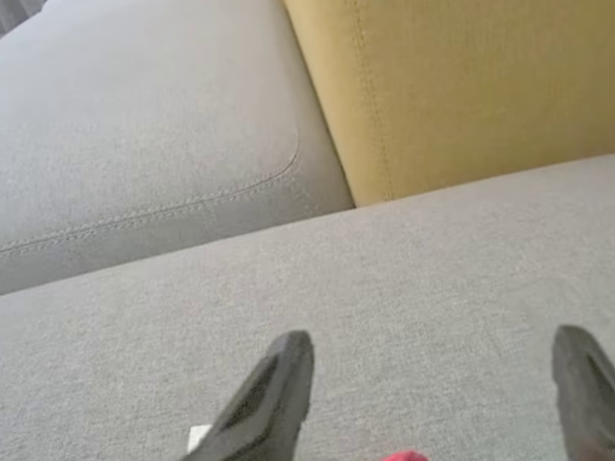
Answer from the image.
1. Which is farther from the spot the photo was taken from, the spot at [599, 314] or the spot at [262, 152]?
It would be the spot at [262, 152].
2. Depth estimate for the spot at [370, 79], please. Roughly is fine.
It's roughly 462 mm from the lens.
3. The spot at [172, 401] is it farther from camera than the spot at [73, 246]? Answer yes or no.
no
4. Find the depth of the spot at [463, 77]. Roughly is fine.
Somewhere near 446 mm.
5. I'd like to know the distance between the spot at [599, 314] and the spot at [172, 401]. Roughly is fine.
It's about 189 mm.
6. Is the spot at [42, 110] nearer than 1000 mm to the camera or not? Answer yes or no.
yes
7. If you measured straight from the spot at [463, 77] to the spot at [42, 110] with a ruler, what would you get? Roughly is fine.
Around 496 mm, point to point.
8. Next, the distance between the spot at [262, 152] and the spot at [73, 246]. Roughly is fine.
Around 181 mm, point to point.
